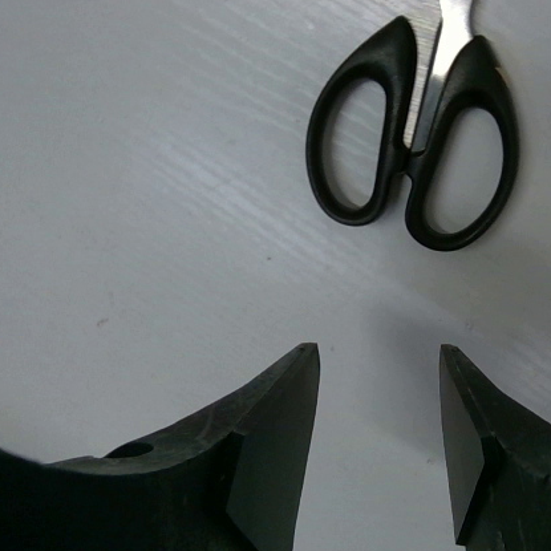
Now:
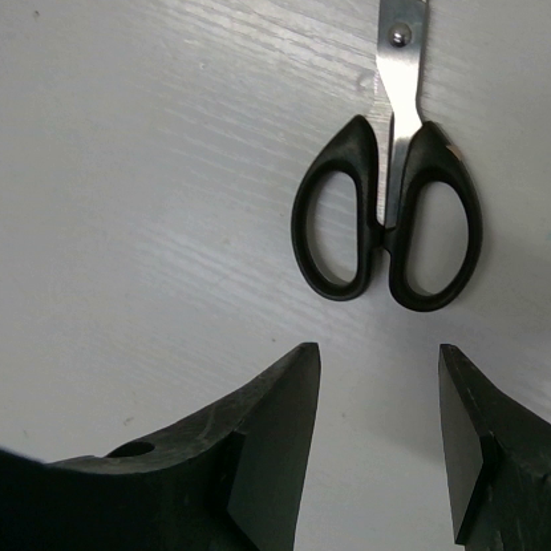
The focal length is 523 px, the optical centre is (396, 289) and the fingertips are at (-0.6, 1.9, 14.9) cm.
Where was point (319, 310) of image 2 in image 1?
[323, 233]
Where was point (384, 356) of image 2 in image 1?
[387, 294]
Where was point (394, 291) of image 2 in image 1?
[410, 224]
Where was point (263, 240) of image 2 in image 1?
[273, 146]
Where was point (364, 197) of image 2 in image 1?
[394, 113]
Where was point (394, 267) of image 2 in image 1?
[414, 198]
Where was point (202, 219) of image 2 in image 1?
[208, 112]
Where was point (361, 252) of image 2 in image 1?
[380, 176]
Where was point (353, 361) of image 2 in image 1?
[352, 293]
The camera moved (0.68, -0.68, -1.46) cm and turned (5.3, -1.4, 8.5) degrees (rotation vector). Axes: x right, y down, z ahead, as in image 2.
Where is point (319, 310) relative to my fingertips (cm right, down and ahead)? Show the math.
Same point in image 1: (323, 233)
Lens distortion: small
With the camera's turn undone = (323, 233) rotated by (-5.3, 1.4, -8.5) degrees = (332, 292)
Disparity in y = 292 - 310 = -18 px
Pixels from centre = 292 - 289 = 3 px
Depth = (focal length * move down - pixels from centre * move ahead) / disparity = (523 * (-0.68) - 3 * (-1.46)) / (-18) = (-355.64 - (-4.38)) / (-18) = -351.26 / (-18) = 19.5 cm
Right of the camera = (x - centre x) * depth / focal length = (319 - 396) * 19.5 / 523 = -2.9 cm
Down from the camera = (y - centre y) * depth / focal length = (310 - 289) * 19.5 / 523 = 0.8 cm
From the fingertips = (right, down, depth) - fingertips = (-2.9, 0.8, 19.5) - (-0.6, 1.9, 14.9) = (-2.3, -1.1, 4.6) cm
Between the fingers? no
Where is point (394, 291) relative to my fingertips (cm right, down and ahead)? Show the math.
Same point in image 1: (410, 224)
Lens distortion: small
With the camera's turn undone = (410, 224) rotated by (-5.3, 1.4, -8.5) degrees = (416, 270)
Disparity in x = 416 - 394 = 22 px
Pixels from centre = 416 - 396 = 20 px
Depth = (focal length * move right - pixels from centre * move ahead) / disparity = (523 * 0.68 - 20 * (-1.46)) / 22 = (355.64 - (-29.2)) / 22 = 384.84 / 22 = 17.5 cm
Right of the camera = (x - centre x) * depth / focal length = (394 - 396) * 17.5 / 523 = -0.1 cm
Down from the camera = (y - centre y) * depth / focal length = (291 - 289) * 17.5 / 523 = 0.1 cm
From the fingertips = (right, down, depth) - fingertips = (-0.1, 0.1, 17.5) - (-0.6, 1.9, 14.9) = (0.5, -1.8, 2.6) cm
Between the fingers? no
